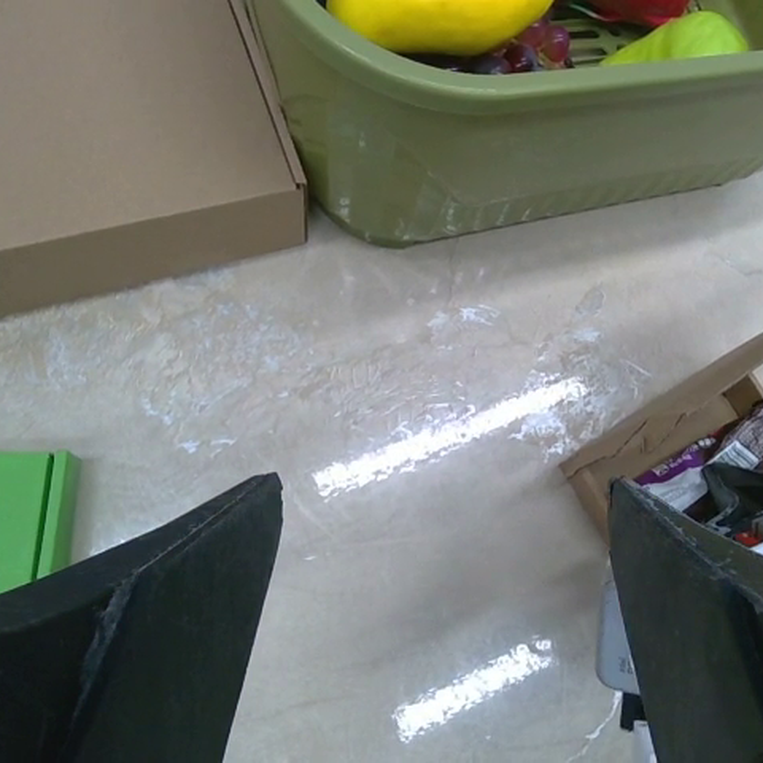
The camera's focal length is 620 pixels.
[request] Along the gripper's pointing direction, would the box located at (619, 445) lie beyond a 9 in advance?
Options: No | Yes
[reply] No
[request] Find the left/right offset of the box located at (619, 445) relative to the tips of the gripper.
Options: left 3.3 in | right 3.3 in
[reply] right 3.3 in
